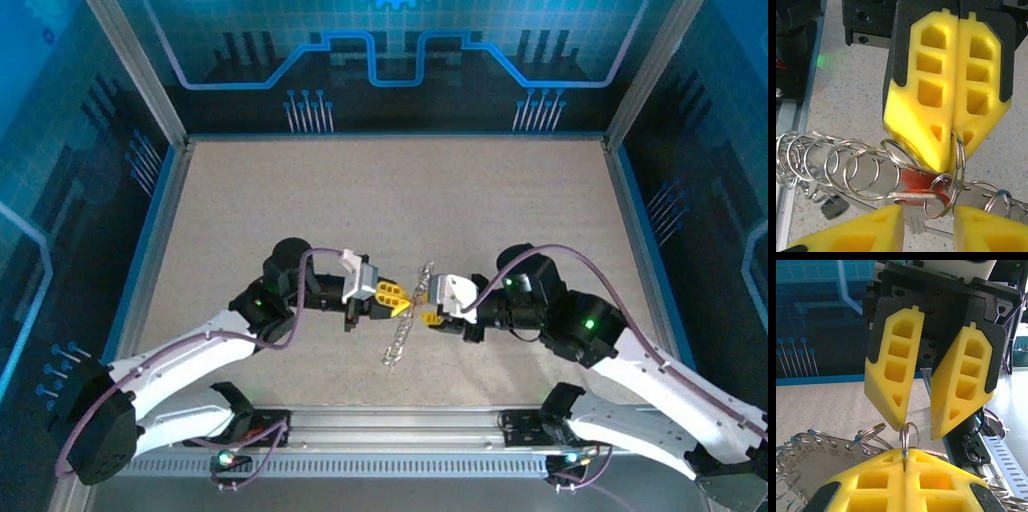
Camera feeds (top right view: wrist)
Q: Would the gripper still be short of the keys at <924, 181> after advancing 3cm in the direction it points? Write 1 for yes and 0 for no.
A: 0
